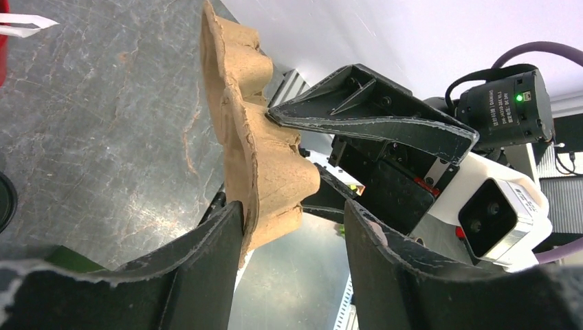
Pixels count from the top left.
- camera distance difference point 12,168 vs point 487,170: 17.4 centimeters
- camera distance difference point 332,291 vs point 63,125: 37.0 centimeters
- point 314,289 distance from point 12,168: 62.3 centimeters
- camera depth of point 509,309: 3.6 centimeters
